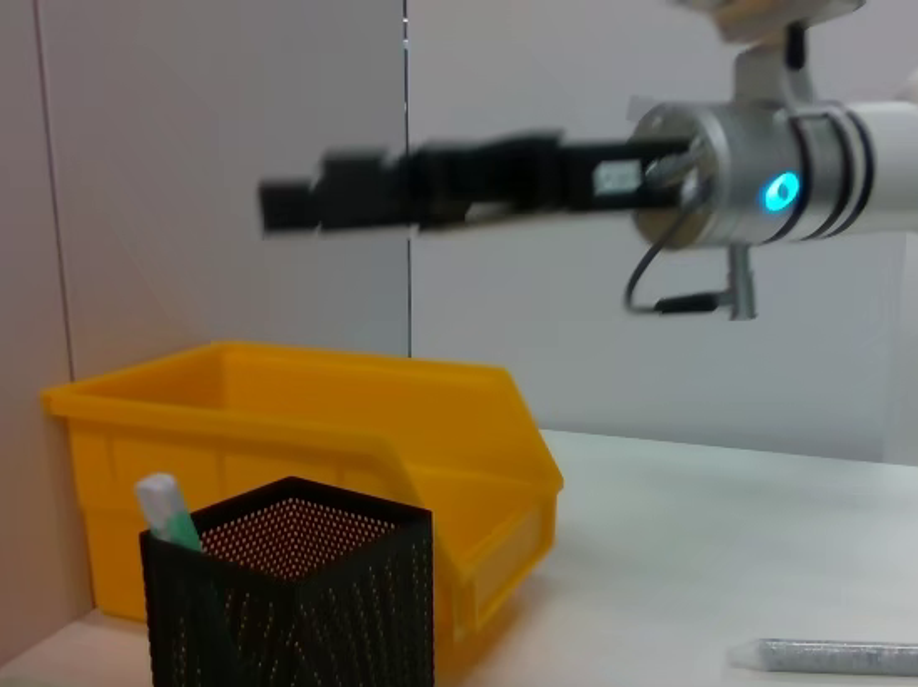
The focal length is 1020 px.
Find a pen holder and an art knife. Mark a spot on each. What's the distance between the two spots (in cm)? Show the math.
Pen holder: pixel (300, 654), depth ≈ 31.6 cm
Art knife: pixel (875, 661), depth ≈ 47.4 cm
Gap in the image plane ≈ 23.5 cm
Depth gap = 47.4 − 31.6 = 15.8 cm
Total distance = √(gap in the image plane² + depth gap²) = √(23.5² + 15.8²) = 28.3 cm
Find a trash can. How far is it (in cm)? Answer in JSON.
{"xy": [333, 435], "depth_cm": 43.3}
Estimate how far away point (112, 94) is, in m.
0.514
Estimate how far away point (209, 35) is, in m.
0.585
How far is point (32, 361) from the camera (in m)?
0.478
